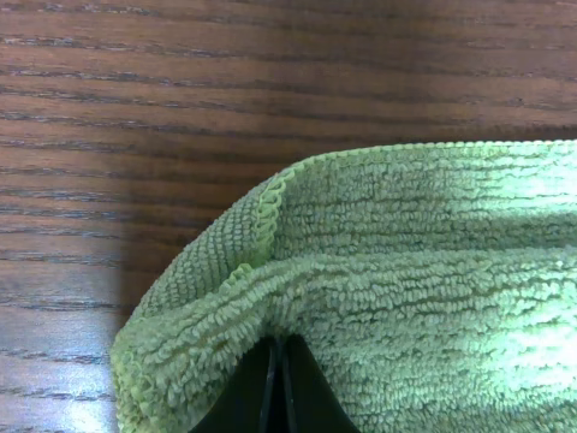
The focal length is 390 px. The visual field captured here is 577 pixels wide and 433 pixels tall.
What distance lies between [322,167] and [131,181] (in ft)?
0.147

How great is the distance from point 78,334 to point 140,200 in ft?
0.116

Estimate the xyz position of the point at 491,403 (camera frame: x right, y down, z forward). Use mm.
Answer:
(50, 46, 96)

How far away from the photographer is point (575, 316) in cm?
9.3

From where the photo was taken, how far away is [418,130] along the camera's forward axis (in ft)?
0.327

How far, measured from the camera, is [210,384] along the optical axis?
75 mm

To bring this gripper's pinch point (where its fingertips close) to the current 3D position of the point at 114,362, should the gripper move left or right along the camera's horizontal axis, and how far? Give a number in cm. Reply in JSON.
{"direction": "left", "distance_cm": 3.1}

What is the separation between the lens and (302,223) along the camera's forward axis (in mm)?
92

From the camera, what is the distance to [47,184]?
0.088 meters

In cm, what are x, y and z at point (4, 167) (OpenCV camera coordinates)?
(-6.5, -1.1, 8.6)

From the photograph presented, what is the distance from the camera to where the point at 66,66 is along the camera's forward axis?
86mm

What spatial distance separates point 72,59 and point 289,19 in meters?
0.051

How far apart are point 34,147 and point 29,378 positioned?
0.179 feet

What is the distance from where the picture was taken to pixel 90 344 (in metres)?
0.092

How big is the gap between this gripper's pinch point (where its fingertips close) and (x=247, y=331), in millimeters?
20

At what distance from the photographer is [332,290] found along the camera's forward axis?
3.40 inches

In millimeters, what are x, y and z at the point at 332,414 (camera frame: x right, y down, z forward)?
(7, 30, 59)

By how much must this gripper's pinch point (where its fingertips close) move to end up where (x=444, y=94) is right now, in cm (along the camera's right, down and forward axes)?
(4.3, -6.5, 0.5)

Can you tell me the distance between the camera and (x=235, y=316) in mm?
79

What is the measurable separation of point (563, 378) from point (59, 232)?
0.415 ft
